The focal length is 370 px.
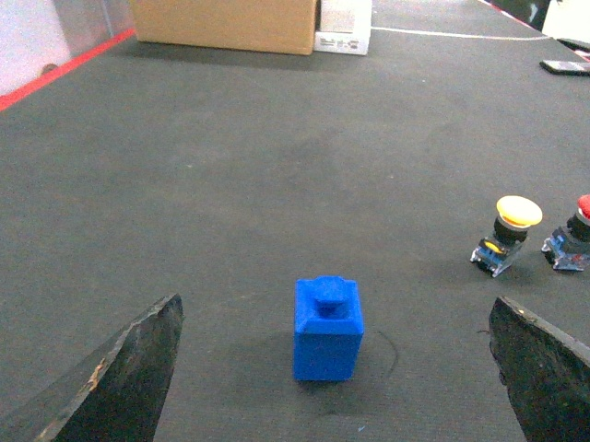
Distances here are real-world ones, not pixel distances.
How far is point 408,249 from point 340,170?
175 mm

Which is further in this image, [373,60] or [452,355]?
[373,60]

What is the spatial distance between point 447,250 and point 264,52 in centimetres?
76.4

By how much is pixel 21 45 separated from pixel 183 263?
68.2 centimetres

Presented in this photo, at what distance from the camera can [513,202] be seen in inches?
13.79

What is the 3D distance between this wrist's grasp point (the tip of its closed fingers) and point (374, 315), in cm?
25.5

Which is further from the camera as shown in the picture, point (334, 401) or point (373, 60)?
point (373, 60)

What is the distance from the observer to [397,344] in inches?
12.62

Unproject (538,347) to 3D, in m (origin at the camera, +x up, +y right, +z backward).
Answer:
(-0.026, 0.052, -0.082)

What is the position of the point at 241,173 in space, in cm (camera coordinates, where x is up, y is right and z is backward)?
(8.0, -8.7, -51.9)

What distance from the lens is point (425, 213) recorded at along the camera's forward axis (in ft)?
1.533

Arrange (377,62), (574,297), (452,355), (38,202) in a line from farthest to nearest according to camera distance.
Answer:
(377,62) > (38,202) > (574,297) > (452,355)

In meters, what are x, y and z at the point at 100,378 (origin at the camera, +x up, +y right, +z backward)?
(-0.027, -0.038, -0.069)

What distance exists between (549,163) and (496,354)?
0.611m

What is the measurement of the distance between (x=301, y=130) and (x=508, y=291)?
0.405 metres

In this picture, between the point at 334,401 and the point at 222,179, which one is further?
the point at 222,179

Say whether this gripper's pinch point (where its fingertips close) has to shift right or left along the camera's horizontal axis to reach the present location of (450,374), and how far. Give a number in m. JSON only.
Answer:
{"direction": "right", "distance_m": 0.110}

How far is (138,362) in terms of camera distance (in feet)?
0.256

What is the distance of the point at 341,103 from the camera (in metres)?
0.730

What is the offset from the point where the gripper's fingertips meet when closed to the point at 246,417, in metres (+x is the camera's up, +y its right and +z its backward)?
(-0.113, -0.050, -0.170)

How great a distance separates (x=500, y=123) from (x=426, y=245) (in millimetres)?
422

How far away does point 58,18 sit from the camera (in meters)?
0.817

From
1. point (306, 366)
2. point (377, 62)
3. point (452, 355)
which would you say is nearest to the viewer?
point (306, 366)

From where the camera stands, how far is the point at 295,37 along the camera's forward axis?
0.920 meters

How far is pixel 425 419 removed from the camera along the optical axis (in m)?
0.274

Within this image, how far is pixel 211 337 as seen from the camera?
0.318m

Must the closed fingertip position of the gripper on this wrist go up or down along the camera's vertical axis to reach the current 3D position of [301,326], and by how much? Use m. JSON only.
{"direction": "down", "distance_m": 0.041}
